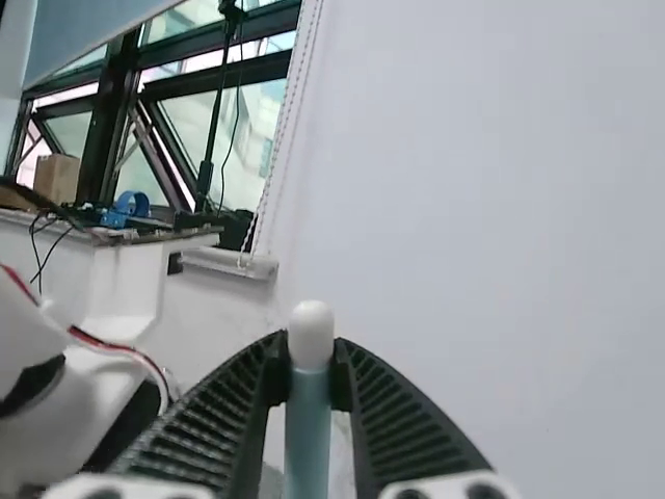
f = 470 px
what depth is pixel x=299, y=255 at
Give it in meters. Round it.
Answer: The camera is 0.64 metres from pixel x=299, y=255.
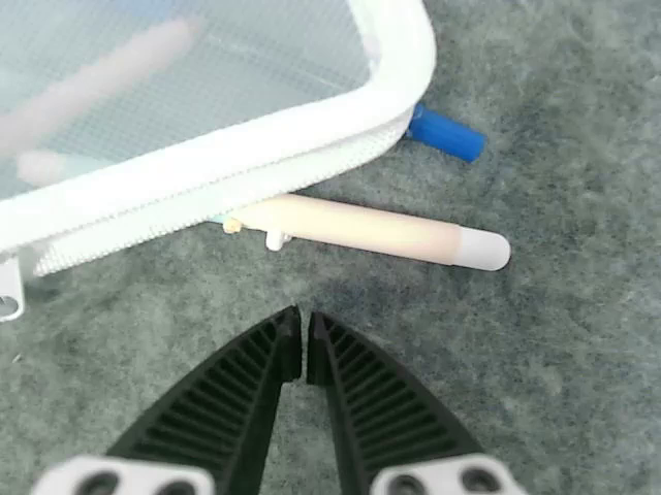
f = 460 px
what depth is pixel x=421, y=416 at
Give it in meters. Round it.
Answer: The camera is 0.09 metres from pixel x=421, y=416.
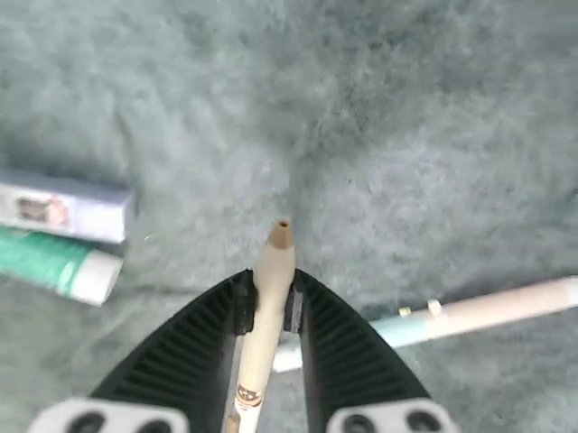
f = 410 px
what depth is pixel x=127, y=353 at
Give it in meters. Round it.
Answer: The camera is 0.19 metres from pixel x=127, y=353.
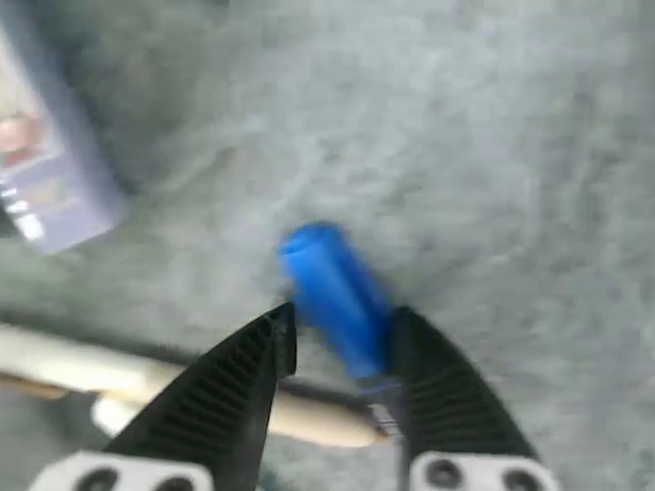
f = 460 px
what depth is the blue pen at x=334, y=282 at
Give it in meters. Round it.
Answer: The camera is 0.11 metres from the blue pen at x=334, y=282.
